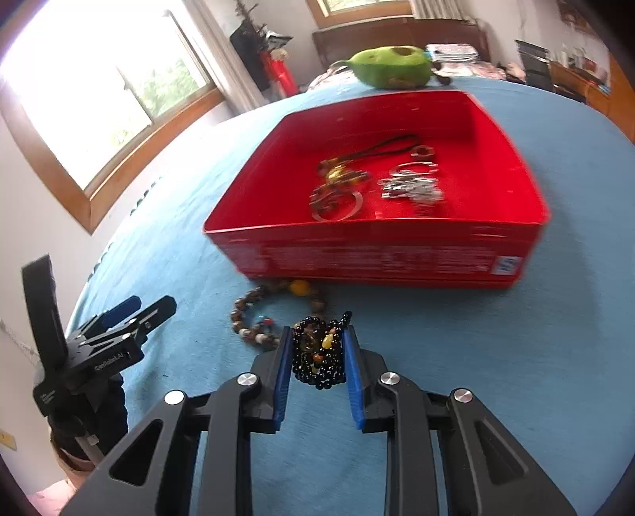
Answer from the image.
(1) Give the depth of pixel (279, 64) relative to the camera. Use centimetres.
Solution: 163.1 centimetres.
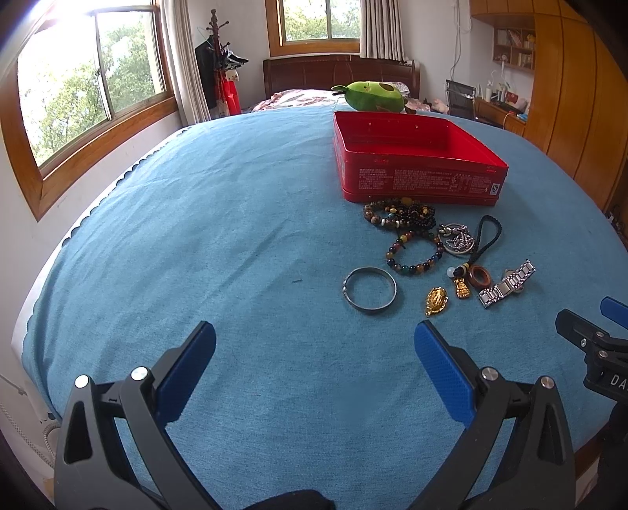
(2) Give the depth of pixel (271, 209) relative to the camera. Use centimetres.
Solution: 29.5 centimetres.
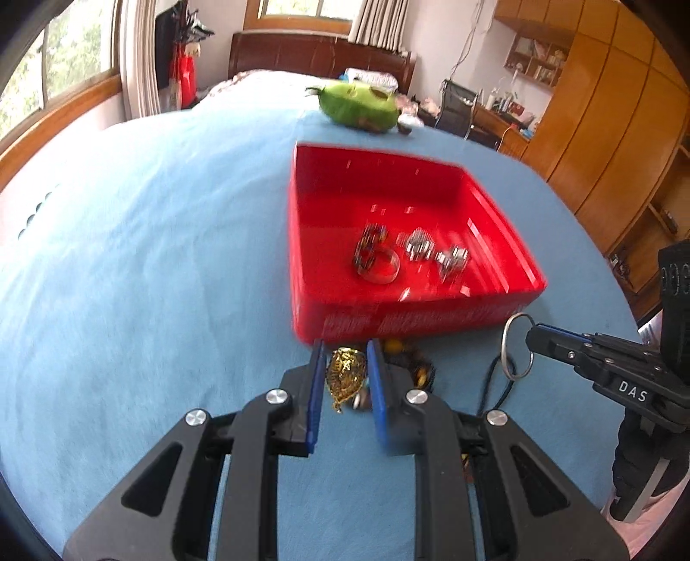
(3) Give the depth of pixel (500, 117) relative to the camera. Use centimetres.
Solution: 189.7 centimetres.
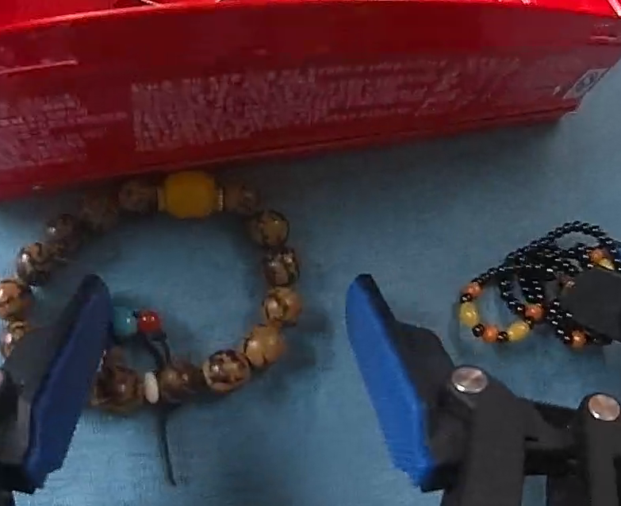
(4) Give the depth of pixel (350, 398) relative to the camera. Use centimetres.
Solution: 13.4 centimetres.
